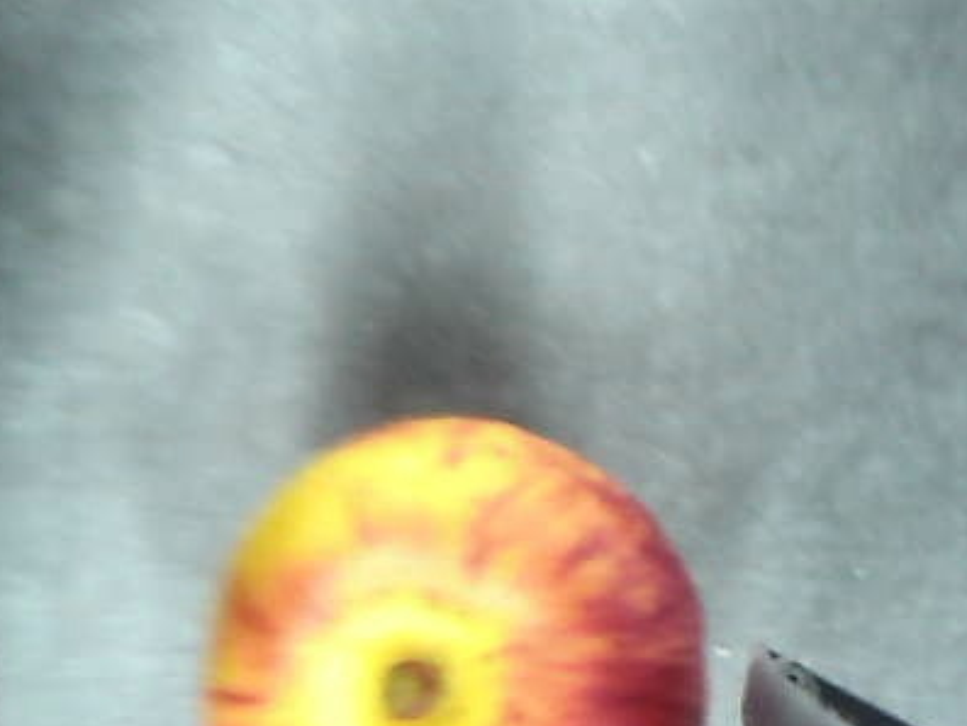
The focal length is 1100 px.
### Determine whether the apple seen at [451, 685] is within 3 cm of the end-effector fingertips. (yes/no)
Yes.

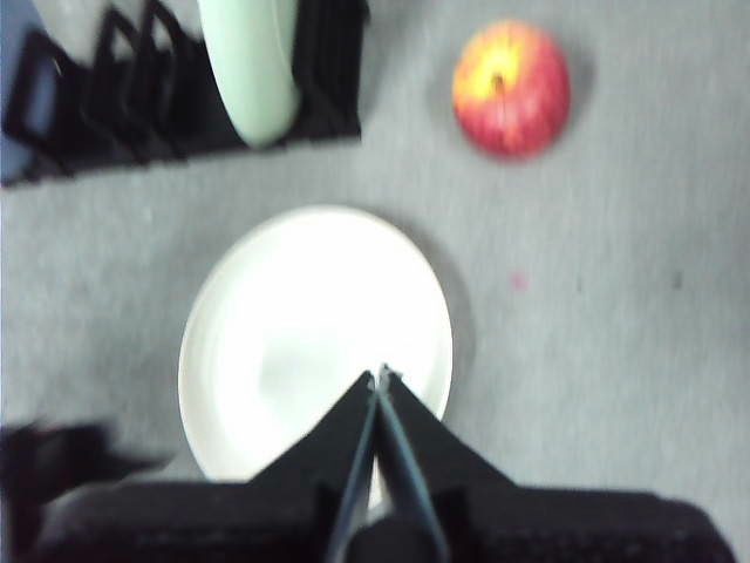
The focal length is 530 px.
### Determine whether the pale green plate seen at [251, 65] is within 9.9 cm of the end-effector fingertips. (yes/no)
No.

